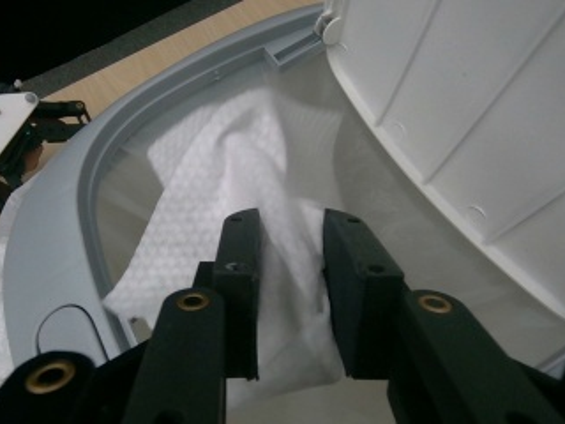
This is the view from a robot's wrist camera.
What is the depth value of the spot at 175,371?
Its depth is about 5.4 centimeters.
Between the spot at 166,113 and the spot at 50,103, which is at greater depth?
My answer is the spot at 50,103.
From the spot at 198,106, how far is the spot at 131,313?
The distance is about 9.5 centimeters.
How far away from the viewer does the spot at 488,281 sit?
Close to 17.4 centimeters.
How far away does the spot at 6,271 sit from the point where this was shot?
That's 12.7 centimeters.
As seen in the photo, which lies farther from the camera: the spot at 198,106 or the spot at 131,313?
the spot at 198,106
Give an estimate of the distance between the spot at 166,113 and the spot at 6,271.
Best guess: 8.7 centimeters.
